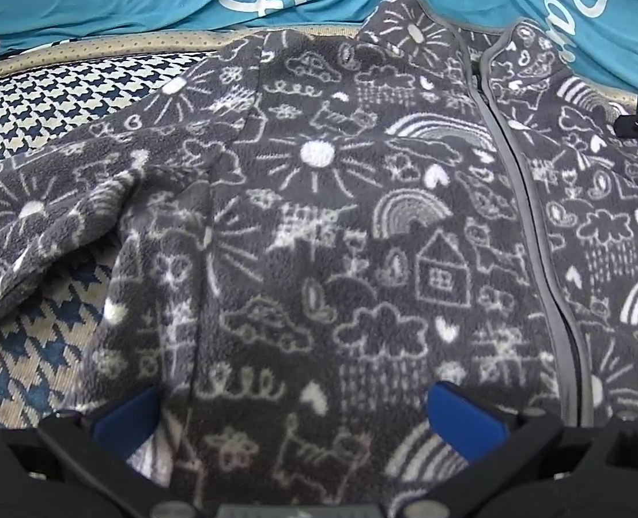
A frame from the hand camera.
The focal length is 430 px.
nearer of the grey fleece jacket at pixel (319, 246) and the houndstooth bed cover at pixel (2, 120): The grey fleece jacket
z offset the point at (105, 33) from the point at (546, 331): 16.8 cm
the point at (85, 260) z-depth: 19.3 cm
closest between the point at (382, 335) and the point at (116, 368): The point at (116, 368)
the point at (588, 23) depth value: 31.1 cm
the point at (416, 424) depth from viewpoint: 14.8 cm
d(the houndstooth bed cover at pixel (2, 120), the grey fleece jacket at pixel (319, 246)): 29.1 cm
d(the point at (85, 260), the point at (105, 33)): 27.5 cm
